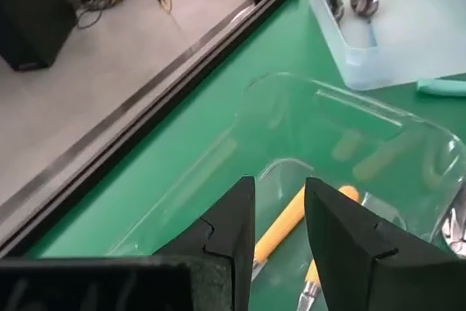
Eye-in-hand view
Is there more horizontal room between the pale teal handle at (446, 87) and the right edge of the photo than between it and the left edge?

no

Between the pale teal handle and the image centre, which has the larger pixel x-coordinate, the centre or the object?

the object

